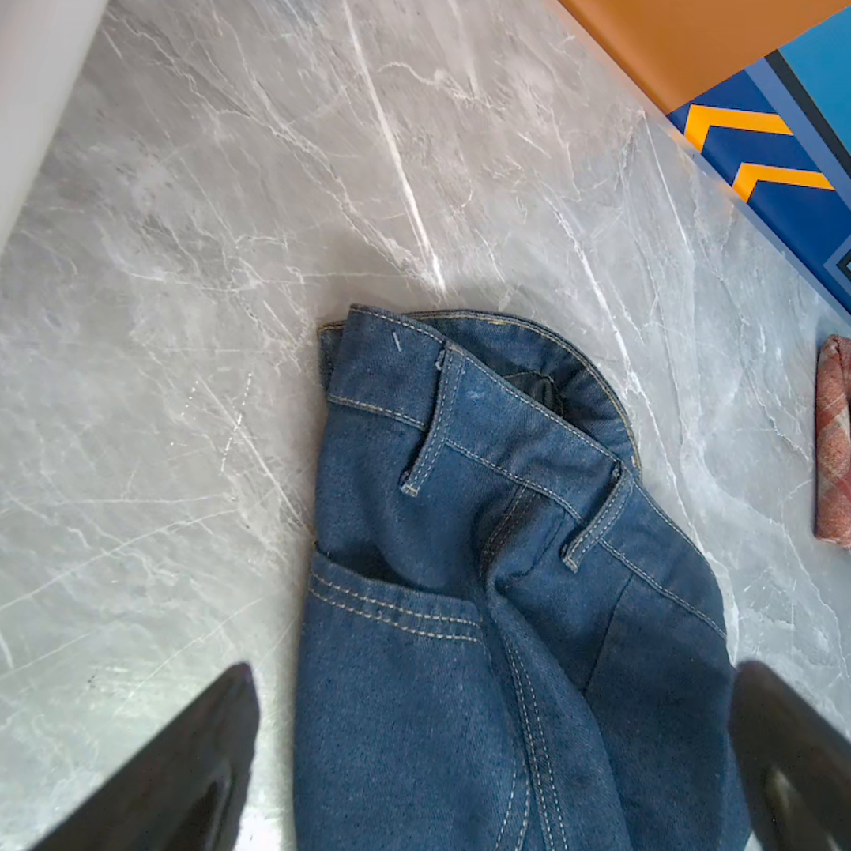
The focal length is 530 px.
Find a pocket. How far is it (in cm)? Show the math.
Location: (409, 760)
Edges: (296, 713), (505, 713)
Size in the image = 505 − 296 = 209 px
True size ≈ 8.8 cm
Distance from the camera = focal length × true size / size in the image = 530 × 8.8 / 209 = 22.3 cm
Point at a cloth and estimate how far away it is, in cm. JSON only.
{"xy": [514, 681], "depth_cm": 23.5}
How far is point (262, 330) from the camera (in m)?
0.239
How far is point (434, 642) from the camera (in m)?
0.218
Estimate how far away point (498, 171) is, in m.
0.326
